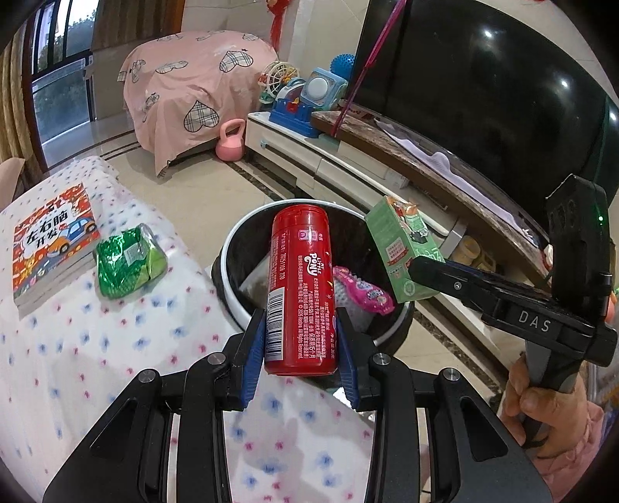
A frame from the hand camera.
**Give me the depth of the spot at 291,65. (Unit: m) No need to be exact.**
1.07 metres

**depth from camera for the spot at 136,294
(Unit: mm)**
206 millimetres

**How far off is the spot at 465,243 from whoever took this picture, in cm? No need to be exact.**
71 centimetres

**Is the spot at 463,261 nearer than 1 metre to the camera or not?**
yes

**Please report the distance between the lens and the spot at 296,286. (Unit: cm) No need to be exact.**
11 centimetres

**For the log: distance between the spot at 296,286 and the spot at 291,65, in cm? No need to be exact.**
146 centimetres

